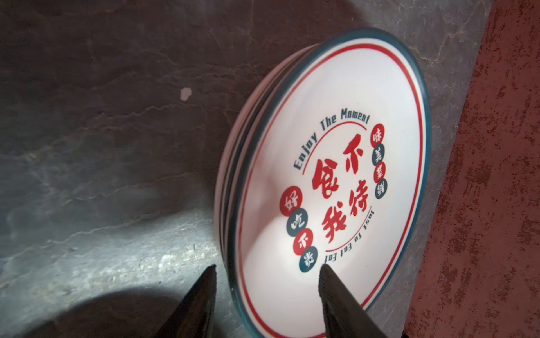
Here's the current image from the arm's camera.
Point (77, 103) sits 8.5 centimeters from the camera.
The distance between the lens and point (123, 159) is 9.7 centimeters.
Seen from the camera, point (213, 304) lies at a depth of 9.1 centimeters.
The z-distance from the camera to point (259, 257) is 10.8 centimeters.
Point (87, 239) has a depth from the camera of 9.5 centimeters.
